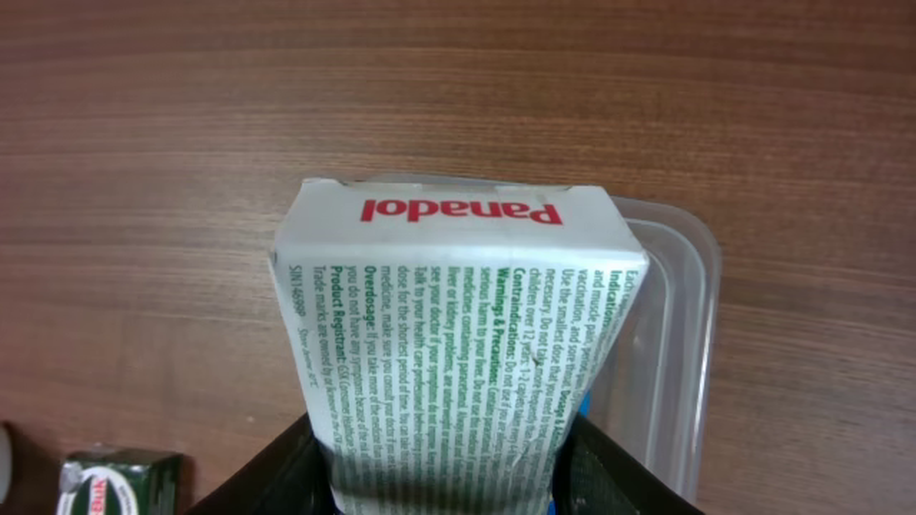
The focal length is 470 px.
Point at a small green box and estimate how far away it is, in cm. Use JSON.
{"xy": [119, 481], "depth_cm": 26.3}
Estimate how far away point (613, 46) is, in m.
0.265
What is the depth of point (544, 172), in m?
0.264
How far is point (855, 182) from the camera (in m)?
0.233
